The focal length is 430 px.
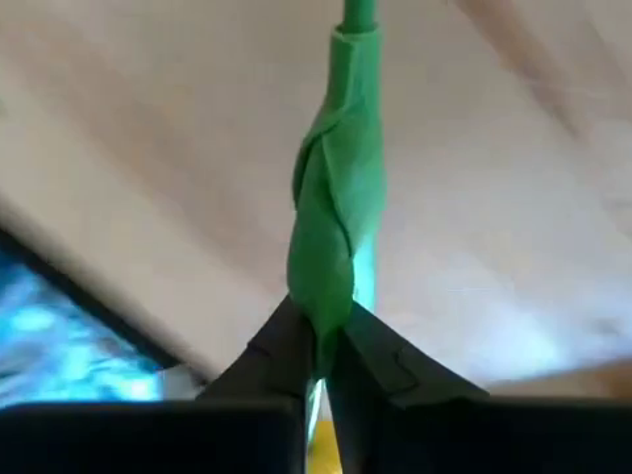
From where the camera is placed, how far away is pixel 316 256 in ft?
0.275

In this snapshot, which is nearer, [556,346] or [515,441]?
[515,441]

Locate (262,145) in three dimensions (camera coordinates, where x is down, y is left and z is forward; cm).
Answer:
(-2.7, 1.6, 12.6)

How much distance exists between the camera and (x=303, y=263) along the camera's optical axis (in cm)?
8.6

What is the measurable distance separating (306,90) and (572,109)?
62mm

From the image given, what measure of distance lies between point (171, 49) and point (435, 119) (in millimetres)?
73

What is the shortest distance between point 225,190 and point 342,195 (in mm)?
68

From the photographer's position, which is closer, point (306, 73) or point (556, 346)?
point (306, 73)

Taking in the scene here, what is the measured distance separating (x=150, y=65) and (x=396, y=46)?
68mm

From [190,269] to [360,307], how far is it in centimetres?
10.1

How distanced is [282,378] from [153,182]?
10.6cm

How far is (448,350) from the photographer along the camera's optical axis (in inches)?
6.39

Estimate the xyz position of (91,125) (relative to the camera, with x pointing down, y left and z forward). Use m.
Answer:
(-0.037, 0.075, 0.136)

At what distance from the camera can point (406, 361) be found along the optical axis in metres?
0.068

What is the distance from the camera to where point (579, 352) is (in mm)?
147

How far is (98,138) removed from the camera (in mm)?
139

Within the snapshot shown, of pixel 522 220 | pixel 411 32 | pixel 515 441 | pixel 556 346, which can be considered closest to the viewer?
pixel 515 441

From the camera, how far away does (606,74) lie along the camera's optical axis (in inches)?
3.76

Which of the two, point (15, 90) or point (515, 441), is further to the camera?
point (15, 90)

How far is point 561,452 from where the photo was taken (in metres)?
0.037

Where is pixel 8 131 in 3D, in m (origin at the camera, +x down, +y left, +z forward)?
(-0.039, 0.114, 0.146)

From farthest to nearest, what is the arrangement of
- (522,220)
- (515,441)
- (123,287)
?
1. (123,287)
2. (522,220)
3. (515,441)

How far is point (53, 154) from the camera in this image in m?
0.148
